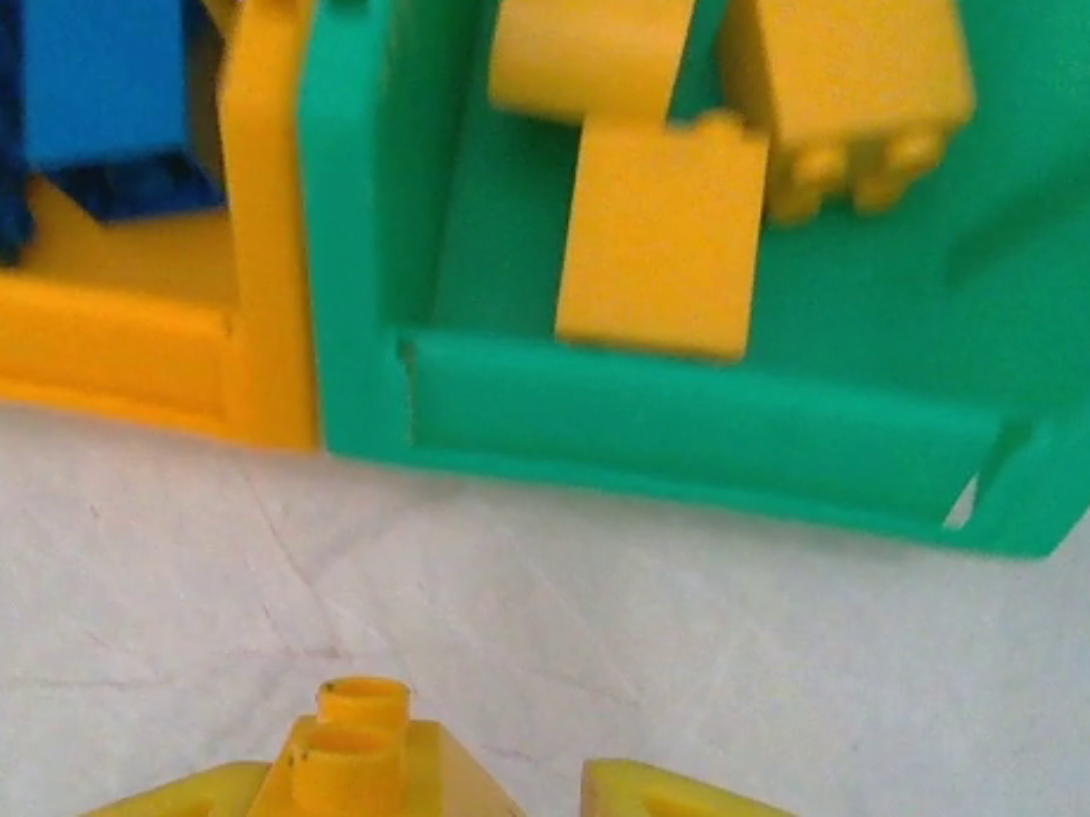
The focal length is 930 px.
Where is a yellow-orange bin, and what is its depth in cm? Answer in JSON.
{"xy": [157, 320], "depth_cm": 15.5}
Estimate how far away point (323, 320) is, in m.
0.14
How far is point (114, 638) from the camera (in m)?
0.20
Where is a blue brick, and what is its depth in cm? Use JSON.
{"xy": [110, 100], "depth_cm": 17.3}
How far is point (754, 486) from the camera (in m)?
0.15
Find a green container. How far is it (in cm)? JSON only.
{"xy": [963, 356], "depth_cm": 16.6}
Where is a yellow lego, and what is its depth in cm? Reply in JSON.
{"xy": [842, 43], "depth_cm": 15.7}
